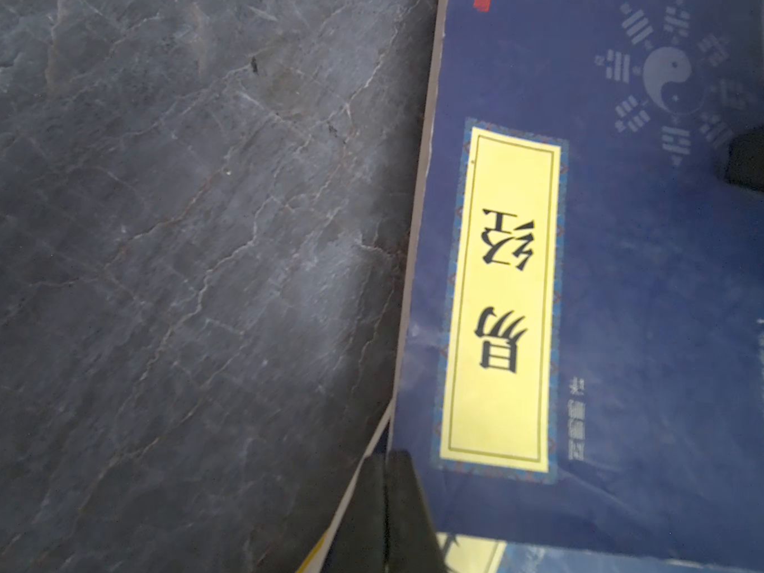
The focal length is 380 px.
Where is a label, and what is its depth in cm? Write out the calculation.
Location: (498, 381)
Opposite edges: (494, 466), (517, 136)
Apparent size = sqrt((517 - 494)^2 + (466 - 136)^2) = 331 px
Physical size ≈ 9.2 cm
Distance from the camera = focal length * physical size / apparent size = 380 * 9.2 / 331 = 10.6 cm
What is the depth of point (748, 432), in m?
0.110
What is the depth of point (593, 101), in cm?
12.8
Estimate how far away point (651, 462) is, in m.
0.105
